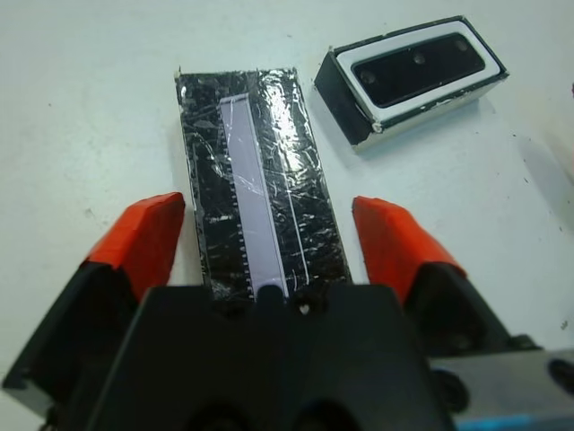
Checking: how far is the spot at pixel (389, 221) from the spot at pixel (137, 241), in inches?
They're about 3.4 in apart.
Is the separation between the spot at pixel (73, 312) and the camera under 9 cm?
yes
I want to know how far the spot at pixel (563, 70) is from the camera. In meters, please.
Roughly 0.211 m from the viewpoint.
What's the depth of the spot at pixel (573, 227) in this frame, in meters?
I'd estimate 0.170 m.
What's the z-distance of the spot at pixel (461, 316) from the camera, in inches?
It's about 2.7 in away.
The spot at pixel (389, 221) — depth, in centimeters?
9.8 cm or so.
